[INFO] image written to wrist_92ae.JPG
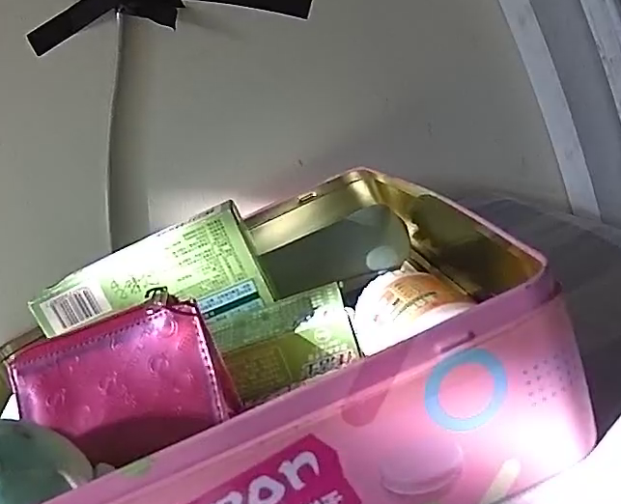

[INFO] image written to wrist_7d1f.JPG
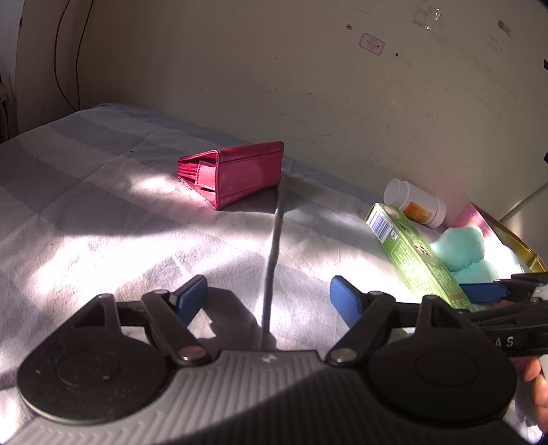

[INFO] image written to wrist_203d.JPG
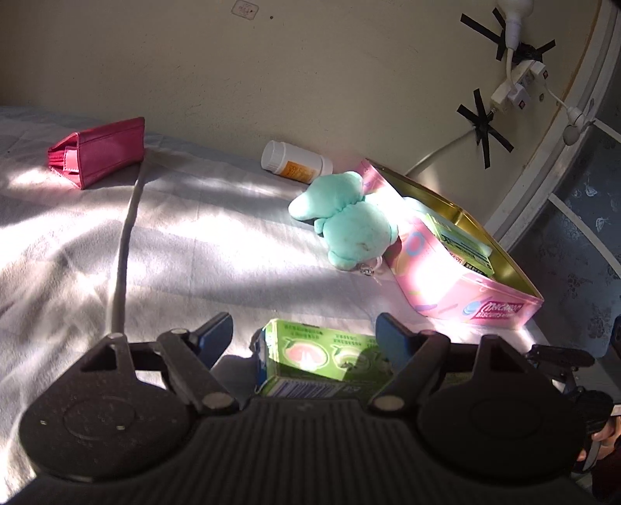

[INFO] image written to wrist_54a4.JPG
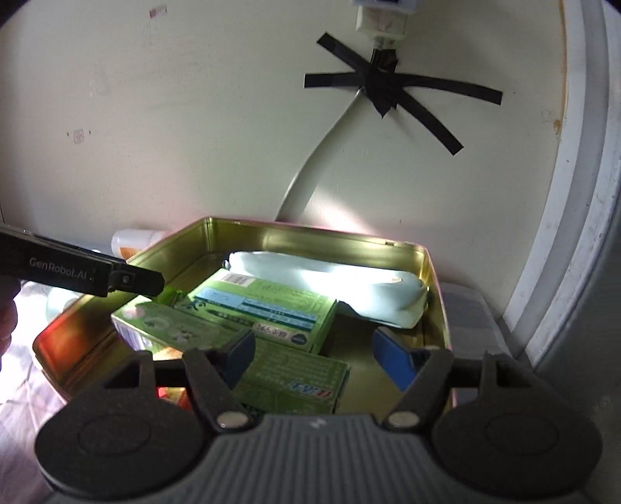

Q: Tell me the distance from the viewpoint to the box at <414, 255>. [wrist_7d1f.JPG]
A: 21.7 cm.
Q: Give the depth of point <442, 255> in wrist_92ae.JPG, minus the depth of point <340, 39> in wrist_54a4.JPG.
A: 15.2 cm.
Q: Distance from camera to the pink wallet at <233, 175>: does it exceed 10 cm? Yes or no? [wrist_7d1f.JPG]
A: Yes.
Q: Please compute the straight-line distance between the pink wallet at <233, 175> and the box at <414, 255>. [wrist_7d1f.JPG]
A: 19.0 cm.
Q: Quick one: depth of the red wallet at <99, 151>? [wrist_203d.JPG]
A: 21.1 cm.
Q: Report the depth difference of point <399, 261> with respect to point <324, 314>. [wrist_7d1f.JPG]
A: 6.6 cm.
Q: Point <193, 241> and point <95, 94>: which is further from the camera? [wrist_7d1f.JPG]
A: Point <95, 94>.
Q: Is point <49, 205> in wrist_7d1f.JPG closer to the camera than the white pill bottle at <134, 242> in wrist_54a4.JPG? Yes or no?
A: Yes.
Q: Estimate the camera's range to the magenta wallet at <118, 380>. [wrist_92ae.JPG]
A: 30.7 cm.
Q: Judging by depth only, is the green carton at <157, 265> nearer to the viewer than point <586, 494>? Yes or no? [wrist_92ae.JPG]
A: No.
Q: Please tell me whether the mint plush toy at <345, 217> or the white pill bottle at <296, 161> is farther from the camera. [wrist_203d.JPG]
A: The white pill bottle.
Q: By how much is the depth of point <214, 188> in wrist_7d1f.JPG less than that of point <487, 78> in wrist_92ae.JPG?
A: 33.3 cm.
